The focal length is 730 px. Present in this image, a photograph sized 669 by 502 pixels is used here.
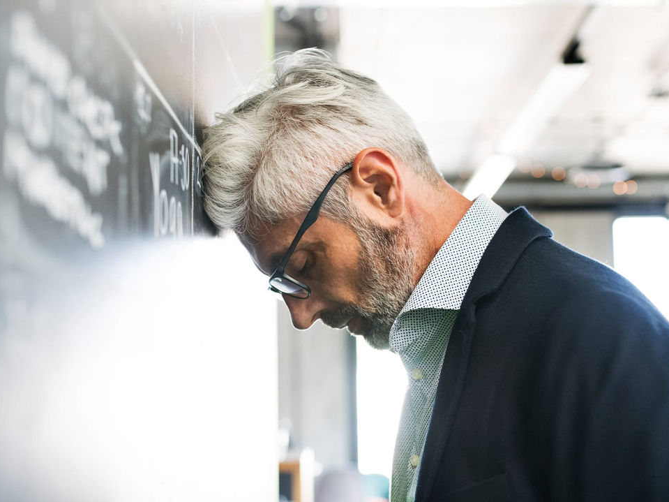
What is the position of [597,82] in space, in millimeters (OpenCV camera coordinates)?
(1971, -1265, 5413)

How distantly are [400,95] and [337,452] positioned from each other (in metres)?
4.96

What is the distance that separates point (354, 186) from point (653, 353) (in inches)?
20.7

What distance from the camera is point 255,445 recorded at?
1.71 m

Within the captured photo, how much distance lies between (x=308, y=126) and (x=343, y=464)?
821 centimetres

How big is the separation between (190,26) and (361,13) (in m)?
3.44

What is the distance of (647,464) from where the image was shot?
0.83 m

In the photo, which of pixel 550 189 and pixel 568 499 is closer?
pixel 568 499

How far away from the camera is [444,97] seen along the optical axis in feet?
18.6

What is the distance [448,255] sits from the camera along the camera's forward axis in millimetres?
1169

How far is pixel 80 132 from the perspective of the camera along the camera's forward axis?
50 centimetres

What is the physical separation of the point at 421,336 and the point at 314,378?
795 centimetres

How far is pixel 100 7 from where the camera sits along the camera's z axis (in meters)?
0.55

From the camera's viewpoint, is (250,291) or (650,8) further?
(650,8)

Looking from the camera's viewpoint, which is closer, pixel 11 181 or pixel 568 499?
pixel 11 181

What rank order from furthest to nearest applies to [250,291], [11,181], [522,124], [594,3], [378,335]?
[522,124] → [594,3] → [250,291] → [378,335] → [11,181]

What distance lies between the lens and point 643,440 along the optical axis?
0.83 metres

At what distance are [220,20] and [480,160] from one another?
22.3 ft

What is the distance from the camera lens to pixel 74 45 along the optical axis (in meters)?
0.49

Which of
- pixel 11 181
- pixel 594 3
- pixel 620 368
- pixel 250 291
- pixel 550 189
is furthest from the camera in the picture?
pixel 550 189

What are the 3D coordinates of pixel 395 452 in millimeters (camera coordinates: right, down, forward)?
(109, 360, 1298)

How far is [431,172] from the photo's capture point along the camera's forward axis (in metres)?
1.27

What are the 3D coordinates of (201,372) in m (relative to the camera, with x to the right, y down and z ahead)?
(-0.19, 0.17, 1.03)
